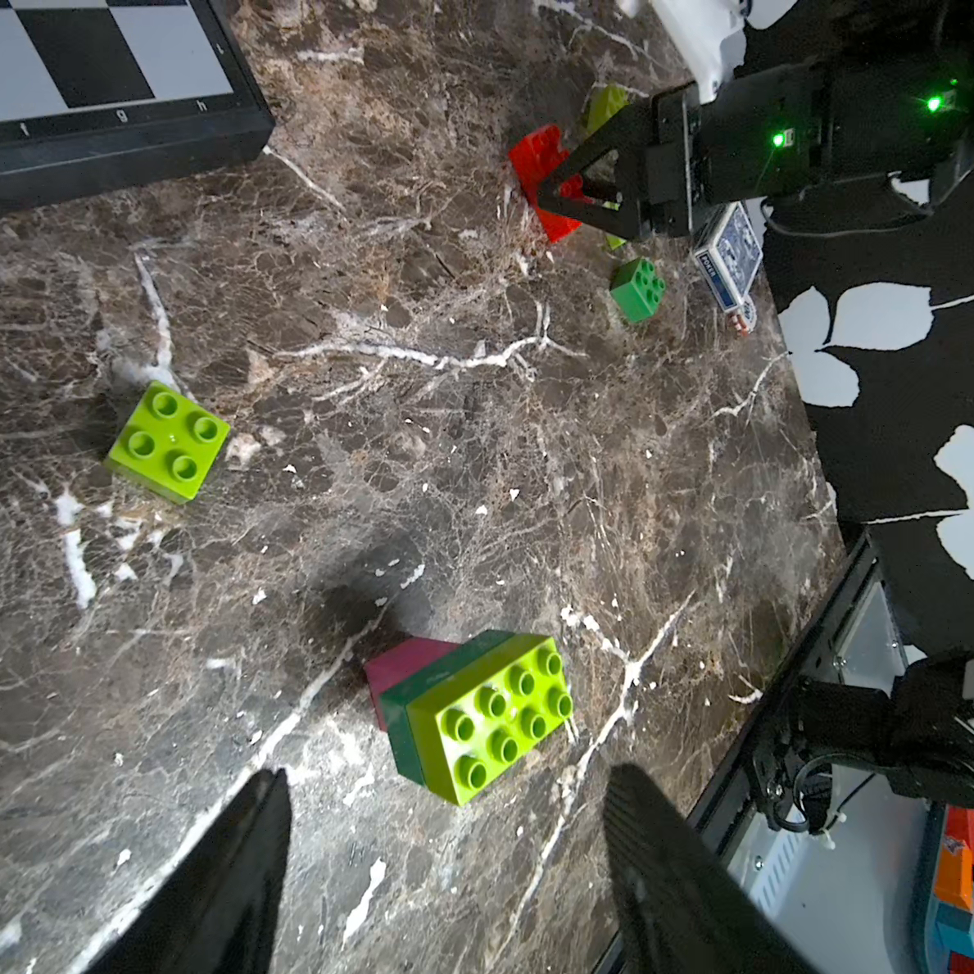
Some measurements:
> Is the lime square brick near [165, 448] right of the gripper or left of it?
left
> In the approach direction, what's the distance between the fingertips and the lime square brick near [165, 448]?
about 12.3 centimetres
